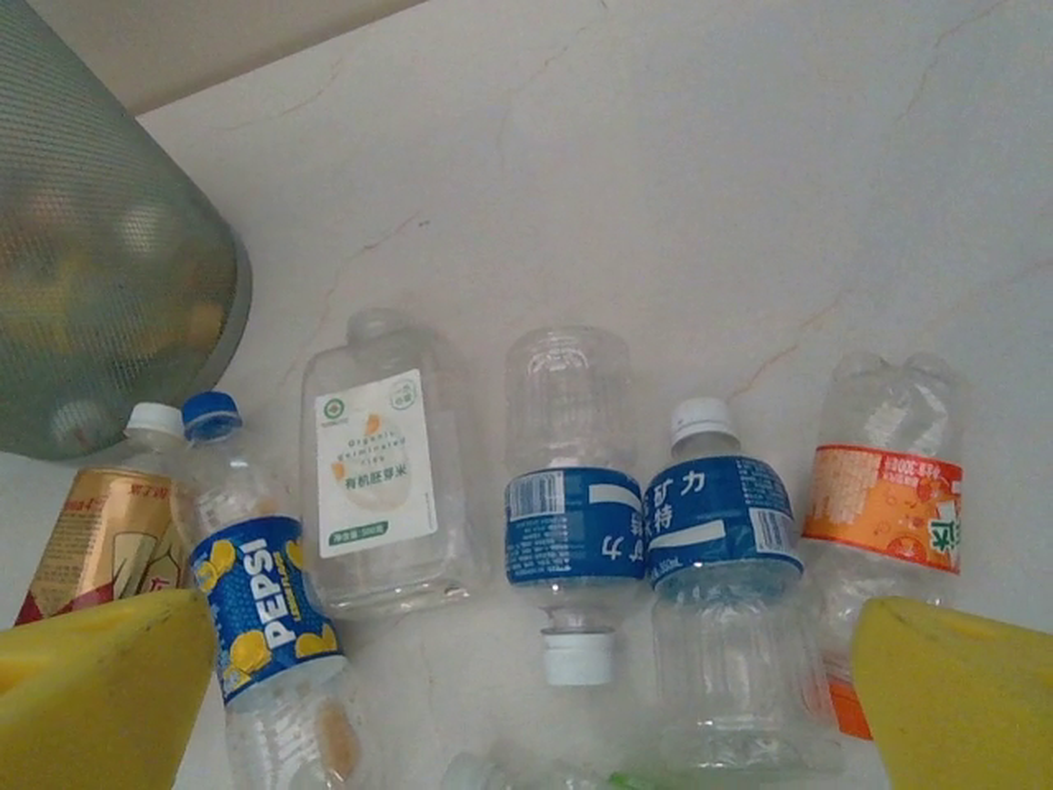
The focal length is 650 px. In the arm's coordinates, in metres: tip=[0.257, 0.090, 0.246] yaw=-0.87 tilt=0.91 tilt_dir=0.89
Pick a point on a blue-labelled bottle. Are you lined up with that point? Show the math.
Blue-labelled bottle: pixel (571, 501)
Going straight down, the gripper lands at: (649, 665)
Offset right in the picture ~ -0.024 m
Offset up in the picture ~ 0.063 m
Picture right, in the arm's axes = (cos(yaw), sin(yaw)) = (cos(-0.87), sin(-0.87)) = (0.645, -0.764)
Picture up, in the arm's axes = (-sin(yaw), cos(yaw)) = (0.764, 0.645)
Move = offset right * picture right + offset up * picture up = -0.024 * (0.645, -0.764) + 0.063 * (0.764, 0.645) = (0.033, 0.059) m
Goal = tip + move = (0.257, 0.090) + (0.033, 0.059) = (0.290, 0.149) m
Length of the move = sqrt(0.033**2 + 0.059**2) = 0.068 m
Lined up (within 0.02 m)? 0.068 >= 0.02, so no
